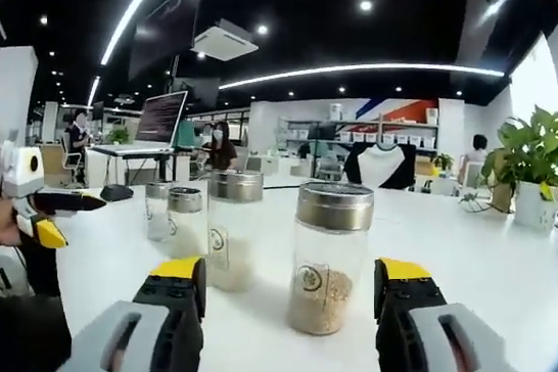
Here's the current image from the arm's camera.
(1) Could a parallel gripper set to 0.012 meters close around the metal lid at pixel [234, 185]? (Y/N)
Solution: N
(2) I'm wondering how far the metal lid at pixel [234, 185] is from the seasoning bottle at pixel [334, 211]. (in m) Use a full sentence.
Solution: Measured point to point, the seasoning bottle at pixel [334, 211] and the metal lid at pixel [234, 185] are 0.094 meters apart.
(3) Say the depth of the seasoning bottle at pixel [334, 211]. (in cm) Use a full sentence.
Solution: The seasoning bottle at pixel [334, 211] appears at a camera distance of 12.6 centimeters.
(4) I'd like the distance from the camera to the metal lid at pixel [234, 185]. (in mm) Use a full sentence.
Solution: From the viewpoint of this photo, the metal lid at pixel [234, 185] is 181 millimeters away.
